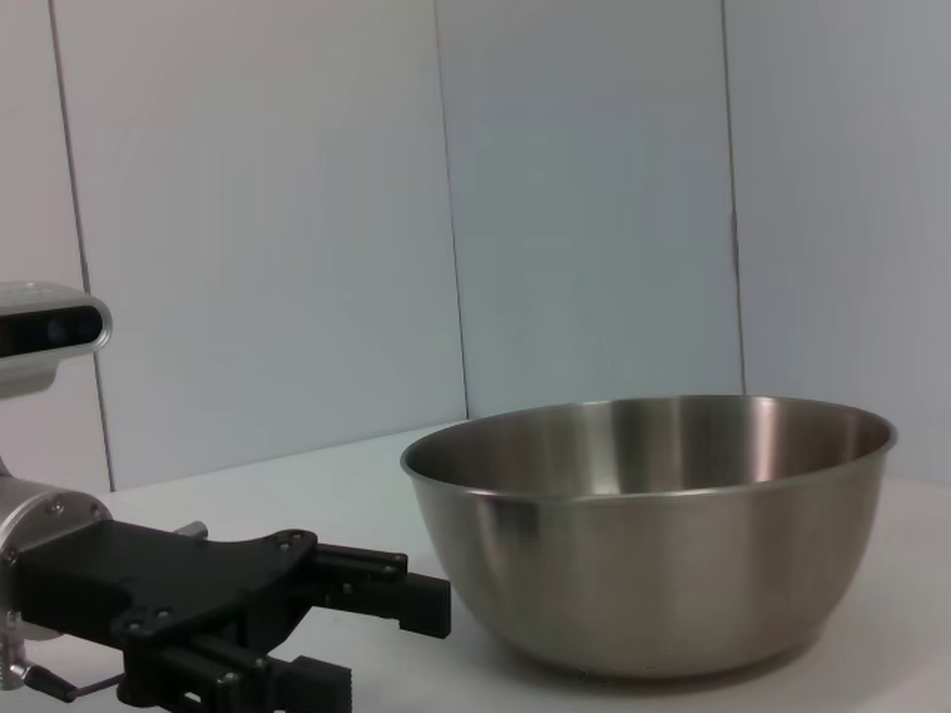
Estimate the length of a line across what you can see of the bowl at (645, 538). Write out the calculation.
Real size ≈ 17.0 cm
Edges: (431, 536), (868, 536)
Apparent size = 868 − 431 = 437 px
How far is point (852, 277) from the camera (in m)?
0.645
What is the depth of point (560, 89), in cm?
85.5
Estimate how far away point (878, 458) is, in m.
0.336
